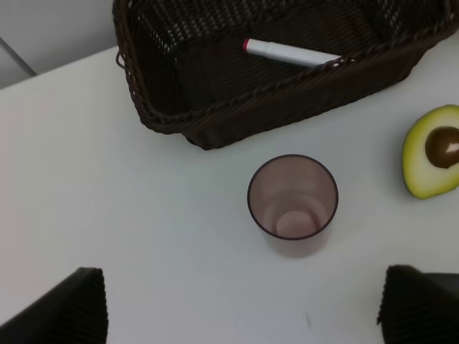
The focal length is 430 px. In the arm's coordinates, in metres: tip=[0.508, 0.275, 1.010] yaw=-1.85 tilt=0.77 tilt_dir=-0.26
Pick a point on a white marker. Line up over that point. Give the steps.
White marker: at (291, 52)
Spot straight below the gripper: (244, 324)
Offset right in the image ≈ 0.056 m
Offset up in the image ≈ 0.279 m
Image right, in the arm's axes = (cos(yaw), sin(yaw)) = (cos(-1.85), sin(-1.85)) = (-0.276, -0.961)
Image up, in the arm's axes = (-sin(yaw), cos(yaw)) = (0.961, -0.276)
Move = offset right × image right + offset up × image up = 0.056 × (-0.276, -0.961) + 0.279 × (0.961, -0.276) = (0.253, -0.131) m
Goal = tip + move = (0.508, 0.275) + (0.253, -0.131) = (0.761, 0.144) m
Length of the move = √(0.253² + (-0.131)²) = 0.285 m
Lined up before the move (within 0.02 m)? 0.285 ≥ 0.02, so no
